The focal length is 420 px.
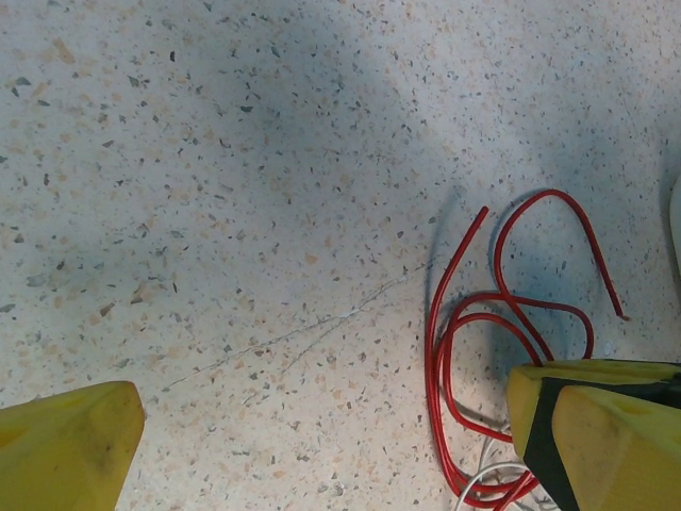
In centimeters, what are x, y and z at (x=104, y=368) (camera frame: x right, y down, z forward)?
(-7.2, 3.5, 12.6)

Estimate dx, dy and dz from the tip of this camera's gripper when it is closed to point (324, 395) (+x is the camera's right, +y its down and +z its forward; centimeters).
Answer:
(-0.8, 2.0, 6.6)

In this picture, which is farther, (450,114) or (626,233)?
(626,233)

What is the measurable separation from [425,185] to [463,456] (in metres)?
0.125

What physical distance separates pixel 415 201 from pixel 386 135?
0.101 feet

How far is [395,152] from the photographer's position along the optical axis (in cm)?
17.8

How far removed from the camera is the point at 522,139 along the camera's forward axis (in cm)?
21.5

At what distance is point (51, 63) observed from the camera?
4.79 inches

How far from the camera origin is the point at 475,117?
0.200 meters

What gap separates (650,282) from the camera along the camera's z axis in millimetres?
268

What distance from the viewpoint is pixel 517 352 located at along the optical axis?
209 millimetres

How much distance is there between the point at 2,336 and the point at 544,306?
223 mm

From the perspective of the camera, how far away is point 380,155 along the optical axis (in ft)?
0.571

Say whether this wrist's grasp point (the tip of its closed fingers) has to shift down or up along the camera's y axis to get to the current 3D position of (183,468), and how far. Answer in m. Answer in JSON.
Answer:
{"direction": "down", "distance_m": 0.036}

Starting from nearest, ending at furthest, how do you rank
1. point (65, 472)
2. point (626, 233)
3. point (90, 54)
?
1. point (65, 472)
2. point (90, 54)
3. point (626, 233)

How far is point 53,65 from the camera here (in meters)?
0.122

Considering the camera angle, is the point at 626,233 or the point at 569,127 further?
the point at 626,233

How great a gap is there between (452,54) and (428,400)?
0.525ft

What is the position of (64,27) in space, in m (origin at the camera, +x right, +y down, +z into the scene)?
(-0.083, -0.068, 0.123)

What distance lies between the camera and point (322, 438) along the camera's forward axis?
15.8 cm

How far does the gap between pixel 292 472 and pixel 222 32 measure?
0.527ft

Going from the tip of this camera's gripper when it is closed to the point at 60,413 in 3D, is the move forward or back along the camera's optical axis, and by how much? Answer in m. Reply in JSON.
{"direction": "back", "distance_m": 0.019}

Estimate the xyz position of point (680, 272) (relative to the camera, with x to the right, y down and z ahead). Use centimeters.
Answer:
(23.6, 1.2, 28.4)

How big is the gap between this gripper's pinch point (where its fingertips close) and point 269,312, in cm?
6.4

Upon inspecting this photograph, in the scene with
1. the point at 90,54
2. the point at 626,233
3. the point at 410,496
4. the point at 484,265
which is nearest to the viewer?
the point at 90,54

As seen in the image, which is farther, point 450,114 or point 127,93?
point 450,114

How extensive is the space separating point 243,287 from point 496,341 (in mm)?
128
